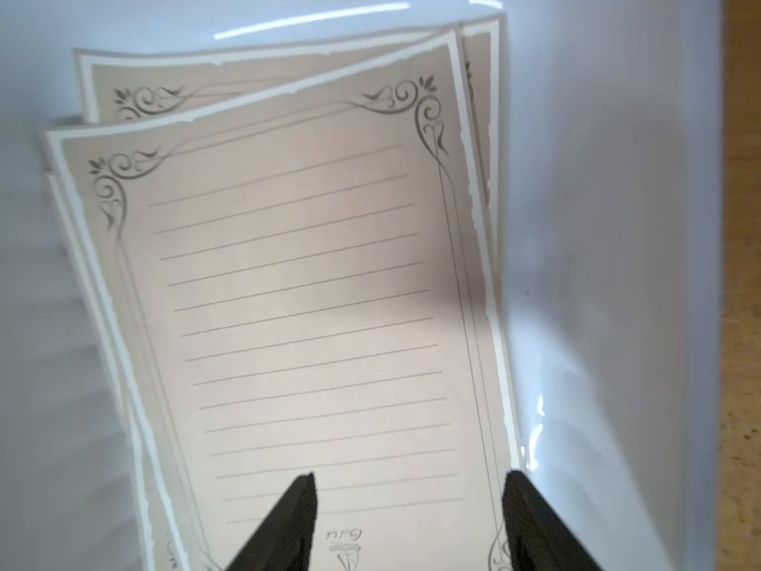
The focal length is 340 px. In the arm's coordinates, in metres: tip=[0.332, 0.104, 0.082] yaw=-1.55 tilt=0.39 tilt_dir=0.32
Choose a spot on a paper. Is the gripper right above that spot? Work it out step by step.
Paper: at (293, 264)
Where the gripper would land: (419, 398)
Error right in the picture ≈ -0.059 m
Error up in the picture ≈ 0.058 m
Picture right, in the arm's axes = (cos(yaw), sin(yaw)) = (cos(-1.55), sin(-1.55)) = (0.021, -1.000)
Picture up, in the arm's axes = (-sin(yaw), cos(yaw)) = (1.000, 0.021)
Move = error right * picture right + error up * picture up = -0.059 * (0.021, -1.000) + 0.058 * (1.000, 0.021) = (0.057, 0.060) m
Goal = tip + move = (0.332, 0.104) + (0.057, 0.060) = (0.389, 0.164) m
Distance to move = sqrt(0.057^2 + 0.060^2) = 0.083 m
Lined up (within 0.02 m)? 0.083 >= 0.02, so no
